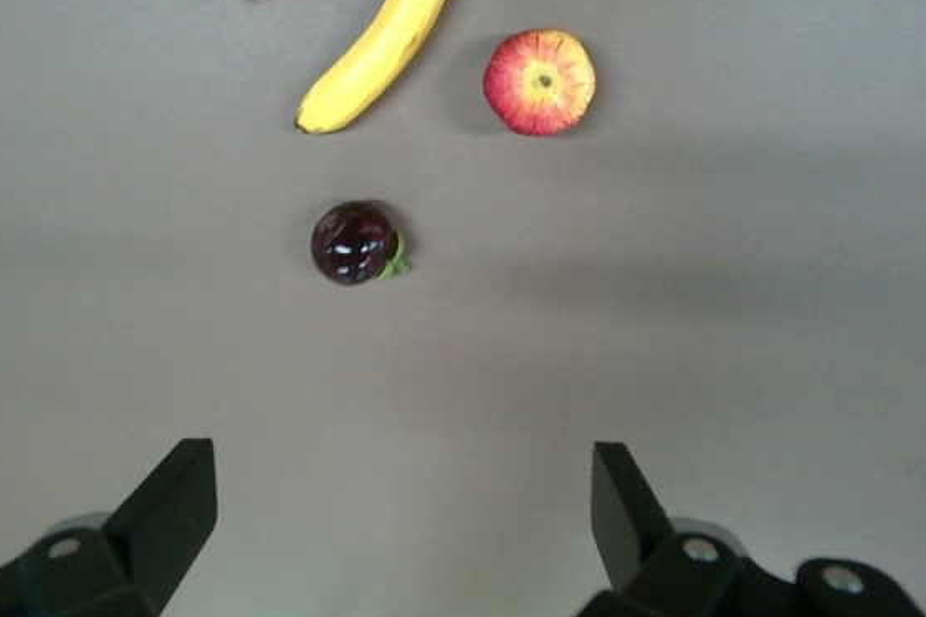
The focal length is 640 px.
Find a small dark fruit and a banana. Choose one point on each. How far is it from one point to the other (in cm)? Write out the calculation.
Small dark fruit: pixel (356, 243), depth ~ 44.6 cm
Banana: pixel (407, 15), depth ~ 42.0 cm
Difference in the image plane ~ 15.5 cm
Depth difference = 44.6 - 42.0 = 2.6 cm
Distance = sqrt(difference in the image plane**2 + depth difference**2) = sqrt(15.5**2 + 2.6**2) = 15.7 cm
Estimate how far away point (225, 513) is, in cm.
56.7
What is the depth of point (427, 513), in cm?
55.5
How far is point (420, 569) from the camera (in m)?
0.570
